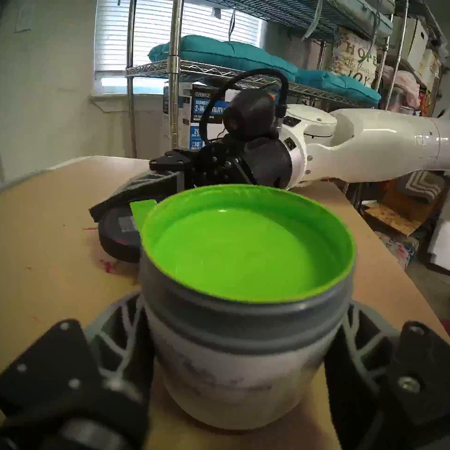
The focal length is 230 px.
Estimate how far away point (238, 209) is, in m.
0.104
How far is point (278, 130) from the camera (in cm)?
23.1
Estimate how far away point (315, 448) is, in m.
0.076
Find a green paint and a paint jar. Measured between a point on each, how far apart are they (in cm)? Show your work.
Green paint: at (242, 243), depth ≈ 8.9 cm
Paint jar: at (247, 268), depth ≈ 7.9 cm
Gap in the image plane ≈ 0.9 cm
Depth gap = 8.9 - 7.9 = 1.0 cm
Distance = √(gap in the image plane² + depth gap²) = √(0.9² + 1.0²) = 1.3 cm
